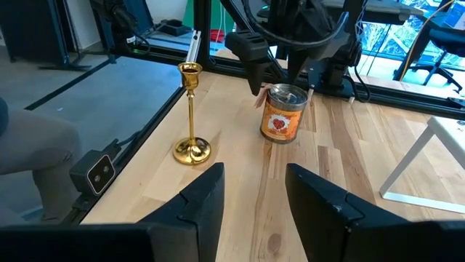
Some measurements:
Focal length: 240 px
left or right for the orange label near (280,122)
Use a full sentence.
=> Relative to the end effector, the orange label near (280,122) falls on the right.
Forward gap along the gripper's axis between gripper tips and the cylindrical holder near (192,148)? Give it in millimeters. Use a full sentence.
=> The gripper's remaining advance to be level with the cylindrical holder near (192,148) is 274 millimeters.
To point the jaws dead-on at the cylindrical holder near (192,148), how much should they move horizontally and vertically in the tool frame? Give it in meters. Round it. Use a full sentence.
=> The sideways and vertical offset from the gripper's axis to the cylindrical holder near (192,148) is 0.09 meters to the left and 0.12 meters down.
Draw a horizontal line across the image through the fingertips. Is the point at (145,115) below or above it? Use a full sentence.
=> The point at (145,115) appears above the fingertips in the image.
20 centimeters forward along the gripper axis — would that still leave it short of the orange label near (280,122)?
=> yes
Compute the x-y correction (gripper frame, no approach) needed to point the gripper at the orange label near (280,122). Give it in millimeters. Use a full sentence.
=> The in-plane displacement from the gripper axis to the orange label near (280,122) amounts to 67 millimeters to the right and 82 millimeters down.
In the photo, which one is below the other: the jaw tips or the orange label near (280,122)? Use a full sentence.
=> In the photo, the jaw tips are below the orange label near (280,122).
